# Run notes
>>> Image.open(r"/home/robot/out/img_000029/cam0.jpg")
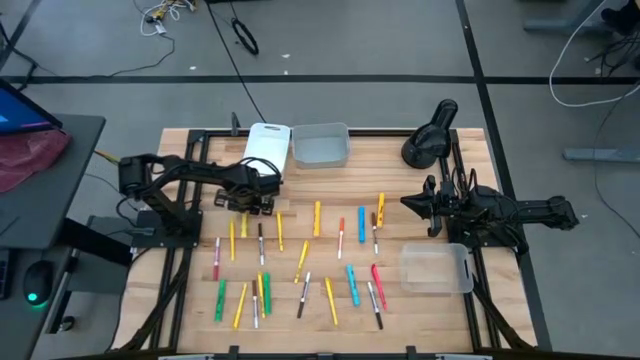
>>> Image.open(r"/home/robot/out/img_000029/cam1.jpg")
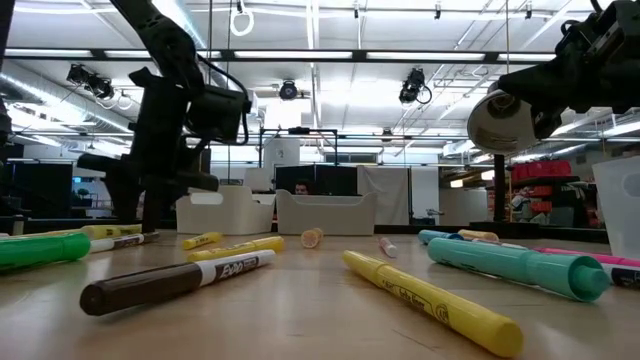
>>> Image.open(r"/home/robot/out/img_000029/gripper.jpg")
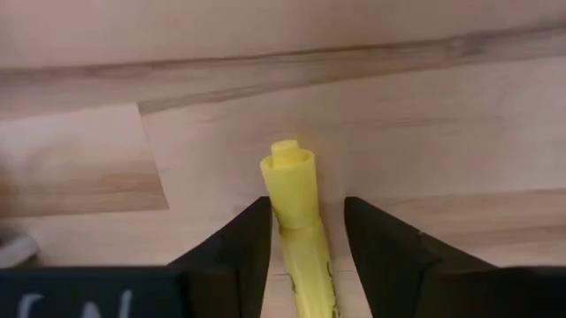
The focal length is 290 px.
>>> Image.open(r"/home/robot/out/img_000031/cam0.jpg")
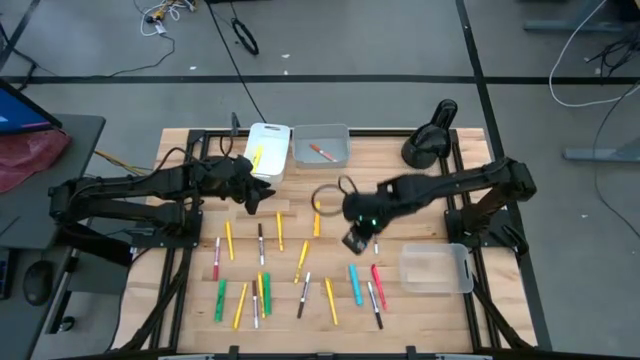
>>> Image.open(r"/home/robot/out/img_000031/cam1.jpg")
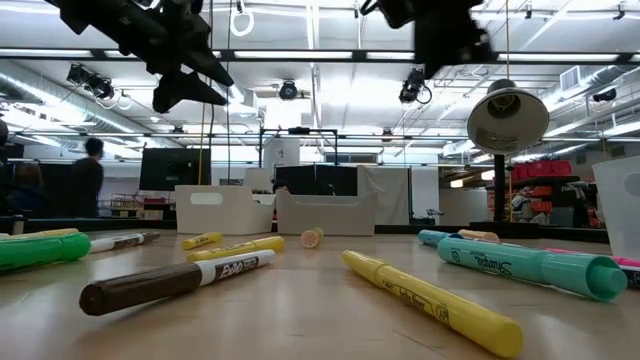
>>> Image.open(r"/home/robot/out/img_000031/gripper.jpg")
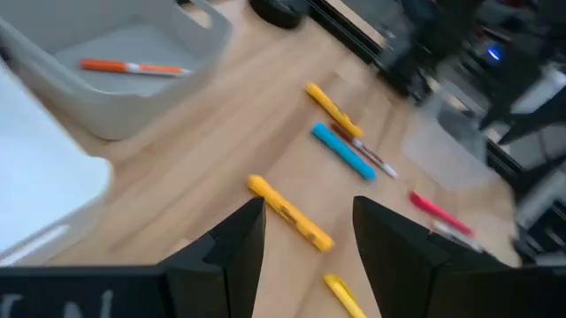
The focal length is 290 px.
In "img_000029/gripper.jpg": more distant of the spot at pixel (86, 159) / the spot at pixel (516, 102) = The spot at pixel (86, 159).
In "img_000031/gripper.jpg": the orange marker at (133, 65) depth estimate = 33.4 cm.
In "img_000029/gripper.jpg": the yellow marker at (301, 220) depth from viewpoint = 9.8 cm.
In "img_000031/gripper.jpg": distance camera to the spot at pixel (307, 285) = 30.5 cm.
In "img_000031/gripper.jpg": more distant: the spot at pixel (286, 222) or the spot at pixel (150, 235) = The spot at pixel (286, 222).
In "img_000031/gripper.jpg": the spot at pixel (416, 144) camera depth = 54.9 cm.
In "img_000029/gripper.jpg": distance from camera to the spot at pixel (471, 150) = 9.1 cm.
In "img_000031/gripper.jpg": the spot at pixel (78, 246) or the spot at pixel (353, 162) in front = The spot at pixel (78, 246).
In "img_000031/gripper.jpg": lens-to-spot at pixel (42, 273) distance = 3.5 cm.
